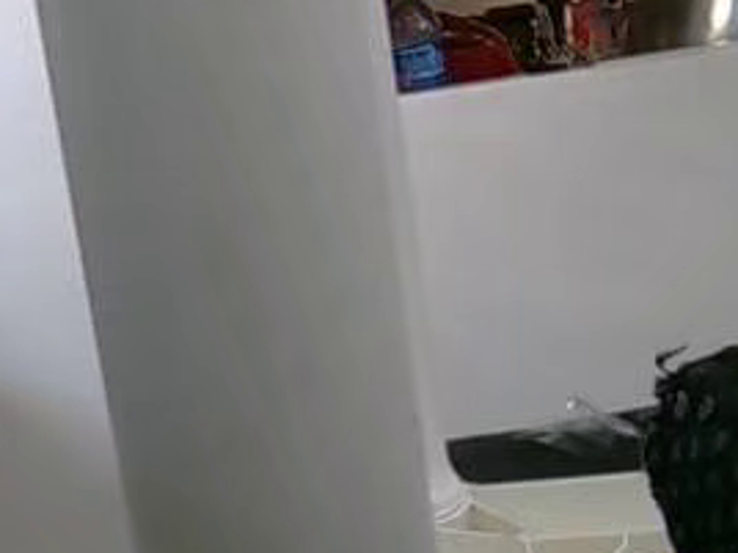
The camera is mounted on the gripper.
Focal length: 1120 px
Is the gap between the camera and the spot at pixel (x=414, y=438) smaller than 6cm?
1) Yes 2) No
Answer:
2)
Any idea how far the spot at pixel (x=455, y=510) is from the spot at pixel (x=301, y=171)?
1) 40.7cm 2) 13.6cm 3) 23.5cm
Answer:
1)
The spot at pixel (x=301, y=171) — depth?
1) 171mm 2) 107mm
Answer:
2)
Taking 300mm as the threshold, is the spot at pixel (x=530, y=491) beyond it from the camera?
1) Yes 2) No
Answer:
1)
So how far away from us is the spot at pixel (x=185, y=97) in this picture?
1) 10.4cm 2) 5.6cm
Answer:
1)
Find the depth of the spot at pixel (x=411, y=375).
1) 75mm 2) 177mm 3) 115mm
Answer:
3)
